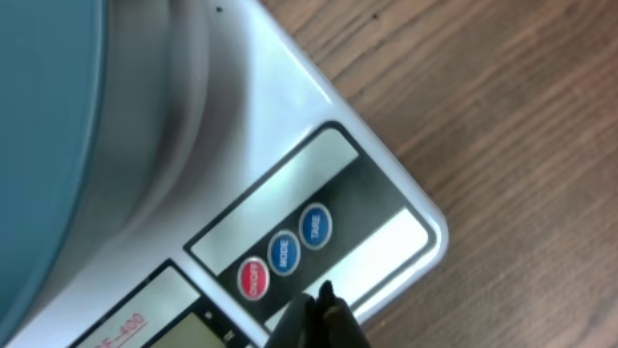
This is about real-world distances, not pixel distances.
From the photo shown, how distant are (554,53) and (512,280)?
0.09 m

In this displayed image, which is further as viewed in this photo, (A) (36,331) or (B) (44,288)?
(A) (36,331)

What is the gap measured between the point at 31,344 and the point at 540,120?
201 mm

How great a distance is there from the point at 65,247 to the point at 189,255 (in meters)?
0.09

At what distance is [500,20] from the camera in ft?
0.49

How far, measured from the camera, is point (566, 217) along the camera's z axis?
155 millimetres

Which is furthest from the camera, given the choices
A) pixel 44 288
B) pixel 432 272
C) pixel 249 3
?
pixel 432 272

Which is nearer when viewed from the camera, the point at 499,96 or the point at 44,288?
the point at 44,288

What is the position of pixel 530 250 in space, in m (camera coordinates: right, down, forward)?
(0.082, 0.028, 0.157)

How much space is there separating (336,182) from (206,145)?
0.148 ft

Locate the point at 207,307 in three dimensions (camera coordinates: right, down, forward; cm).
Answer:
(-3.5, 4.7, 15.3)

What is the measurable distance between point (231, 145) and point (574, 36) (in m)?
0.13

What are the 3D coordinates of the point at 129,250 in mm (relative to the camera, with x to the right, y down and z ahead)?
(-62, 26, 151)

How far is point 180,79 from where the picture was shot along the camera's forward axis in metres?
0.13

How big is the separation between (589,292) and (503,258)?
0.03 m

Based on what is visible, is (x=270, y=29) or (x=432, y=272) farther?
(x=432, y=272)

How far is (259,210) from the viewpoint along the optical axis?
14.7 centimetres

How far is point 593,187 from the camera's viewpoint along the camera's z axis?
6.01 inches

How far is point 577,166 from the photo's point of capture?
0.500 feet

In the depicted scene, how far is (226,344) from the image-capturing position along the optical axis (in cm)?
15.6

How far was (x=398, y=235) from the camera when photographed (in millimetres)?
146

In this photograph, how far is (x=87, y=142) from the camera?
0.205 feet

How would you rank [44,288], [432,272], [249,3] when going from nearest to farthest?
[44,288]
[249,3]
[432,272]
